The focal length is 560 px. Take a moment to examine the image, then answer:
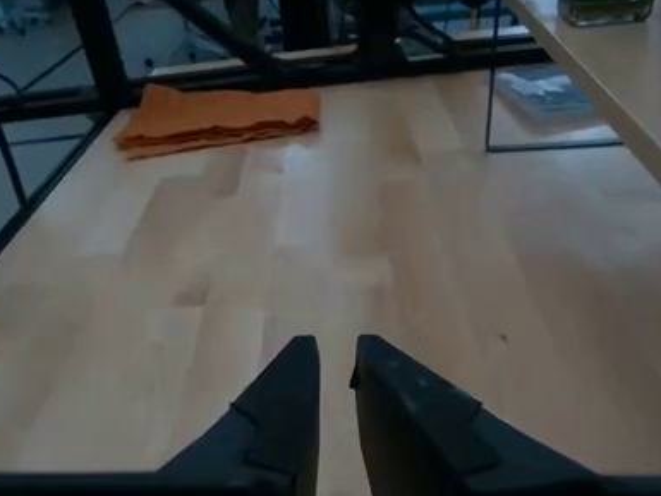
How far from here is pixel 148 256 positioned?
441 mm

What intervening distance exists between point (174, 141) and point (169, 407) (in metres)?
0.396

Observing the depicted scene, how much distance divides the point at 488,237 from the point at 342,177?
15.7cm

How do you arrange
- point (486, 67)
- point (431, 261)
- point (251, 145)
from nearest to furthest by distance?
point (431, 261), point (251, 145), point (486, 67)

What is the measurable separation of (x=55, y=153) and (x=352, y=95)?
0.404 meters

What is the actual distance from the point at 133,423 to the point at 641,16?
14.37 inches

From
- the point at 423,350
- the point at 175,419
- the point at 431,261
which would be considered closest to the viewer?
the point at 175,419

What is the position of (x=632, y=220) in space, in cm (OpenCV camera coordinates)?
(22.2, -2.0, 43.1)

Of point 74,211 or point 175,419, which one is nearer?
point 175,419

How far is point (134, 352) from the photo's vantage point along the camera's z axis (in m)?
0.350

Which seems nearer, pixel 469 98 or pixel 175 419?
pixel 175 419

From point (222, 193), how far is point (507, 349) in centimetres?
30.1

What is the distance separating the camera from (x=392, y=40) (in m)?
0.730

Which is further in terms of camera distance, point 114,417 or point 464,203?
point 464,203

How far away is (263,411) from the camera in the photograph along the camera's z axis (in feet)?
0.234

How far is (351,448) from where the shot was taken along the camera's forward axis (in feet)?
0.920

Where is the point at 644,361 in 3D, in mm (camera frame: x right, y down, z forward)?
(171, 62, 316)

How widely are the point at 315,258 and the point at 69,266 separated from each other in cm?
20.2

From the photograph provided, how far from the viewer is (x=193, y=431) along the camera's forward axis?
11.62 inches

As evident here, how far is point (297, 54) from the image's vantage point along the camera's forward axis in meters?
0.834

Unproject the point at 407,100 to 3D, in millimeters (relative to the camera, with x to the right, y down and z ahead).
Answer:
(90, -174, 674)

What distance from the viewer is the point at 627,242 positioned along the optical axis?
0.407 metres

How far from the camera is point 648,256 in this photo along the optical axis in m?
0.392
